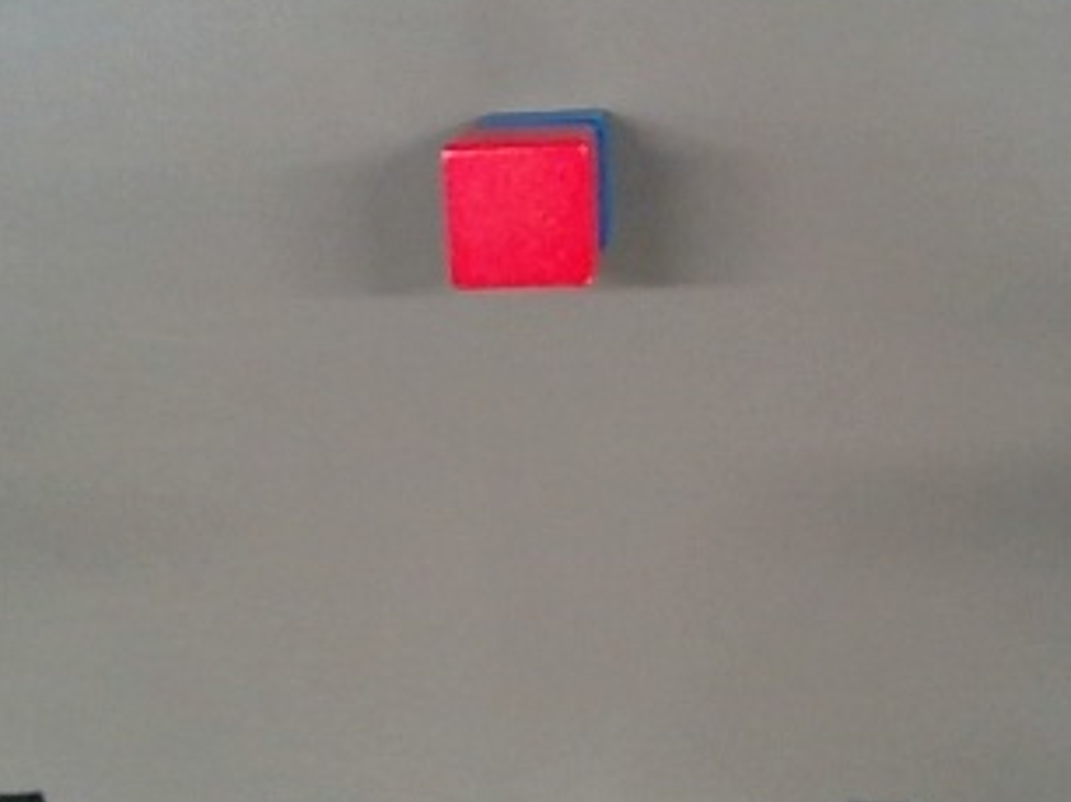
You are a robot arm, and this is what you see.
**Question:** Edge to edge, how wide is the red block at (516, 183)? Give it in metres. Round it. Just the number.
**Answer:** 0.05

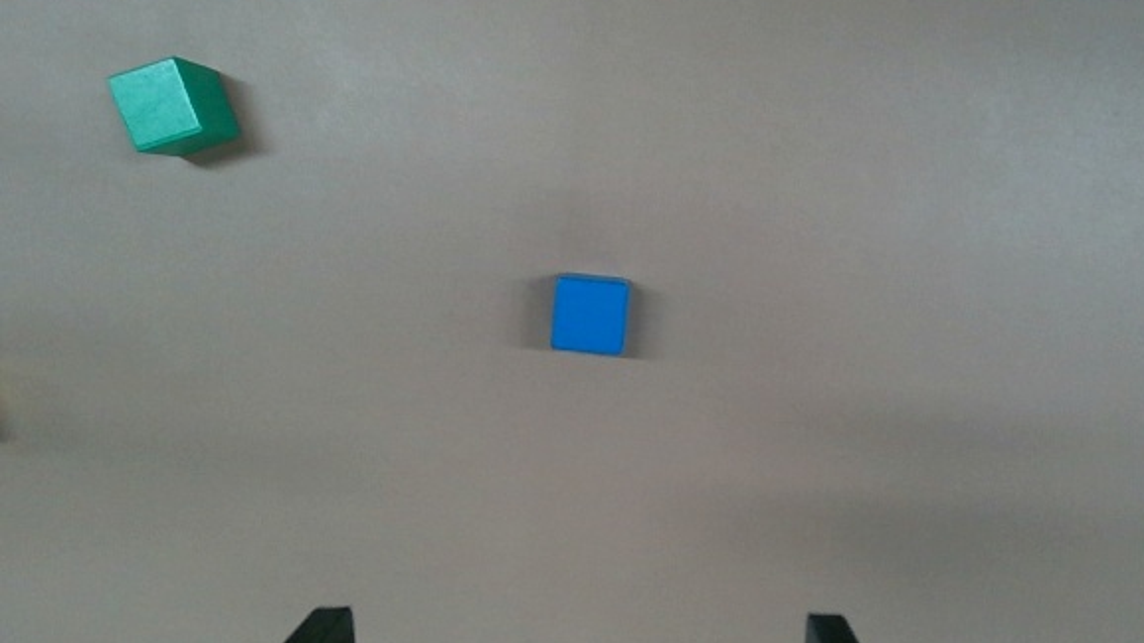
**Question:** Edge to edge, how wide is the block at (173, 103)? Give it in metres. Round it. Just the number.
**Answer:** 0.06

